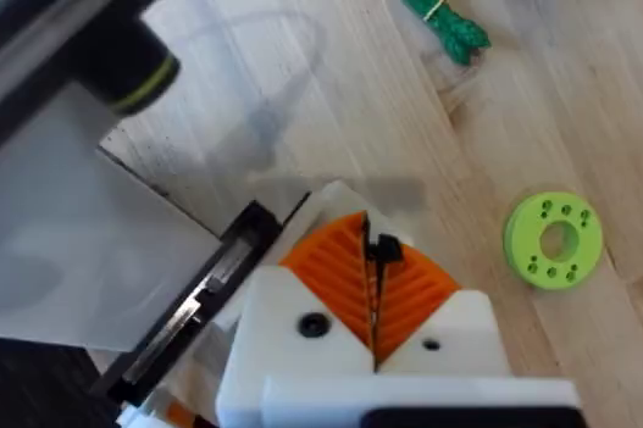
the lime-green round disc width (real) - 0.09 m.
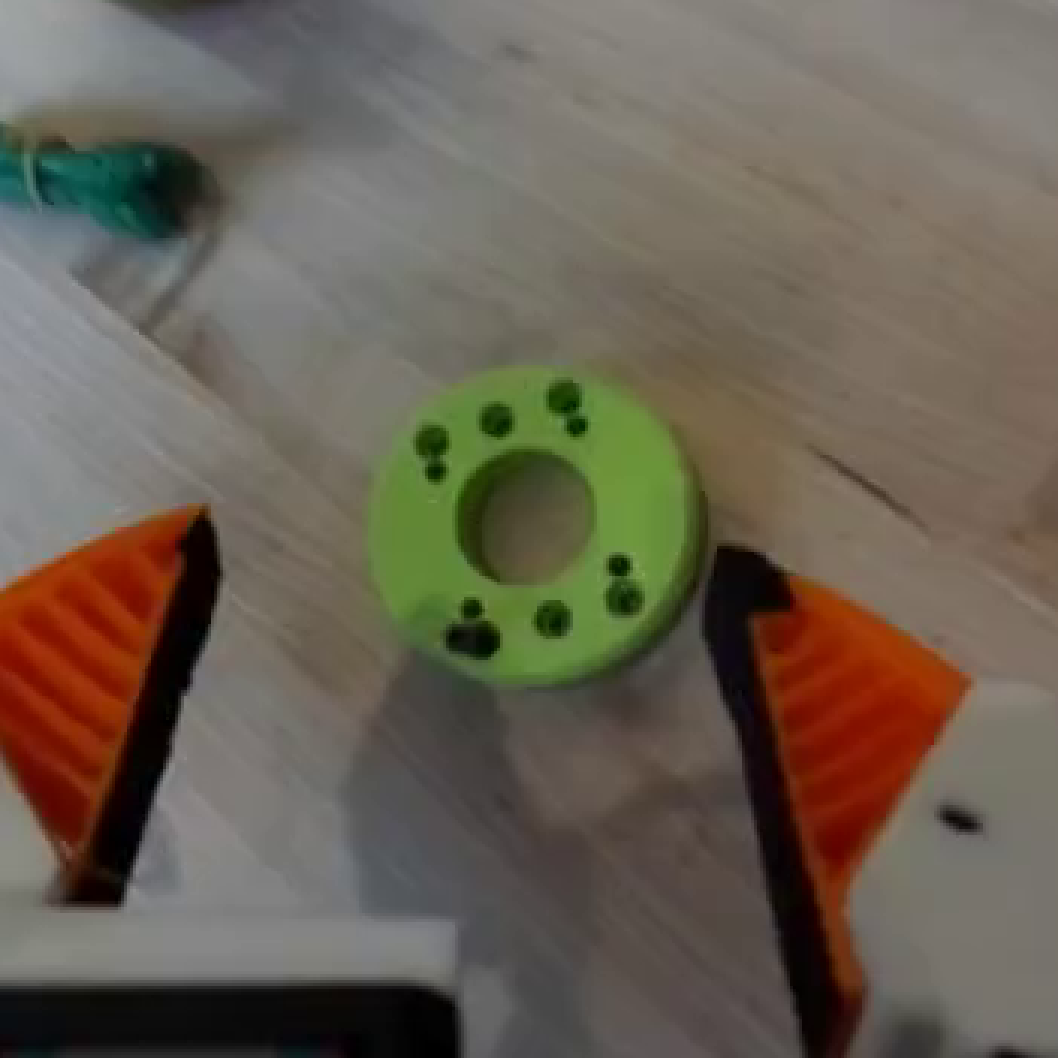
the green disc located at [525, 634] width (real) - 0.09 m.
